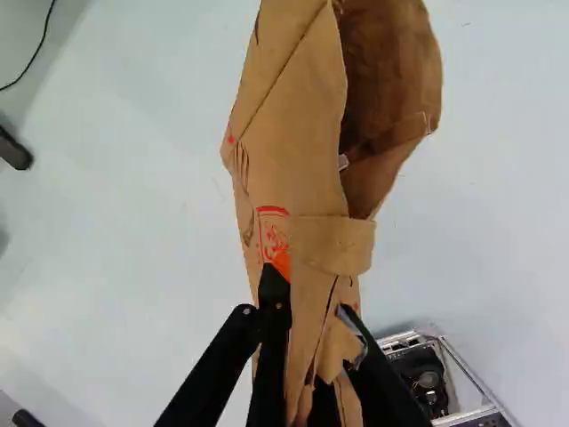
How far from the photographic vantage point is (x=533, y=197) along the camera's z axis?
1.990 ft

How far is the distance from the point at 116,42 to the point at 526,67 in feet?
3.891

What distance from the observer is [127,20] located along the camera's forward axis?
23.62 inches

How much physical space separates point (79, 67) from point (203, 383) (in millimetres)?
996

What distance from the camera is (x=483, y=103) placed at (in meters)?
0.575

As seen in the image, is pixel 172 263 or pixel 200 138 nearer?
pixel 200 138

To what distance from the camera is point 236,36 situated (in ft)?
1.931

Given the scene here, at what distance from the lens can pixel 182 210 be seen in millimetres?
683

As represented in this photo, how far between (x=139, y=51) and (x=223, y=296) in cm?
80.2

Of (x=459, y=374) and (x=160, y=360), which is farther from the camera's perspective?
(x=160, y=360)

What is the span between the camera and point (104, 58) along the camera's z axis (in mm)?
622

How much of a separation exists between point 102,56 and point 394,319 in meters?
1.242

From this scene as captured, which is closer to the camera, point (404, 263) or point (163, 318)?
point (404, 263)

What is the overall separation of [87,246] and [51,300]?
11.89 inches

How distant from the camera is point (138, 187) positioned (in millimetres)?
681

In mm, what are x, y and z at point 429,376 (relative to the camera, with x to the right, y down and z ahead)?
(381, 428, 577)

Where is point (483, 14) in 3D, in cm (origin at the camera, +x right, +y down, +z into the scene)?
(51.6, -56.1, 53.5)

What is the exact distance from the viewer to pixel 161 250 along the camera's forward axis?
71.3 cm

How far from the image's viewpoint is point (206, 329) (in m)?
0.755

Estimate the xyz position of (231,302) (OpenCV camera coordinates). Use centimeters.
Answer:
(-20.9, 27.8, 73.0)

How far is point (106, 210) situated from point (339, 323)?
87.9cm
